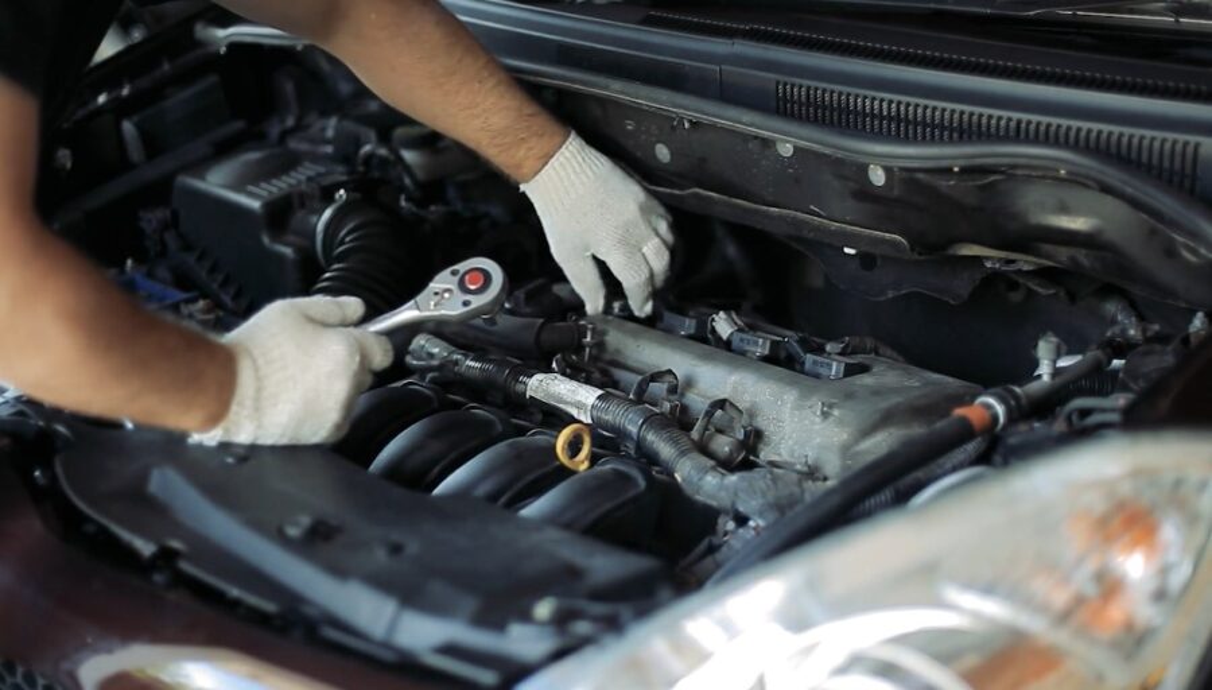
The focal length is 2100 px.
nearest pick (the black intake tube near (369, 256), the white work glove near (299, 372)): The white work glove.
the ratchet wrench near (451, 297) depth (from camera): 1.92 m.
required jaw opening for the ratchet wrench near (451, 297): 0.05 m.
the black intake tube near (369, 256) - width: 0.10 m.
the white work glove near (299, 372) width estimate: 0.12 m.
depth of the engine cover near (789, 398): 1.87 m.
